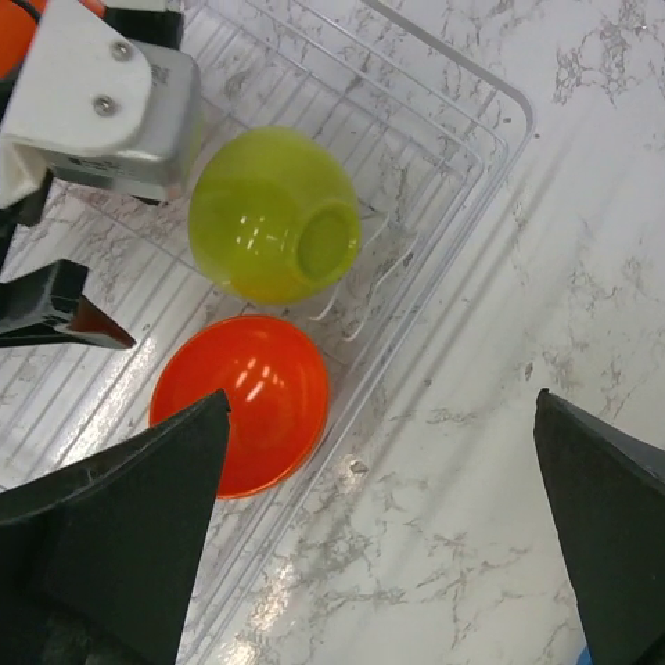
Prompt: The lime-green bowl at 273,211 is the destination. Which way should the dish rack at 427,132 be pushed: left or right?
Response: Left.

Prompt: Is the orange bowl at 268,366 found to the left or right of the dish rack at 427,132 in this wrist-cam image?
Response: Left.

Prompt: Would the fingertips end up short of the dish rack at 427,132 if the gripper moved forward exactly 6 inches? Reply YES or NO.
Response: YES.

Prompt: To be placed on the orange bowl at 268,366, does the lime-green bowl at 273,211 have to go down or up in the frame?
Response: Down.

Prompt: As the frame is displayed, does the dish rack at 427,132 sit down or up from the orange bowl at 268,366?
Response: Up.

